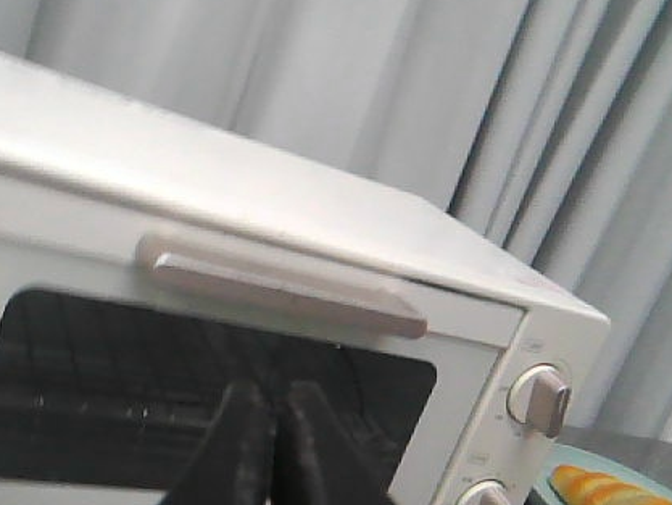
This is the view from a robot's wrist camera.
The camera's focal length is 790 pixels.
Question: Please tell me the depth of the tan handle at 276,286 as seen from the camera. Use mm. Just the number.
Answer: 327

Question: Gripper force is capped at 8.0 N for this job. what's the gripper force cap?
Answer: 8.0 N

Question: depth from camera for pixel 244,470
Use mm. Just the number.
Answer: 87

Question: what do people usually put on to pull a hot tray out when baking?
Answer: Heat-resistant mitts

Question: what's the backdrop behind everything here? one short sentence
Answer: Pale grey curtains hang in folds behind the scene.

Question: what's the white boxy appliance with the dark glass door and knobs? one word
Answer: Oven

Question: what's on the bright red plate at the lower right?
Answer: Plate's pale green, with golden bread on it

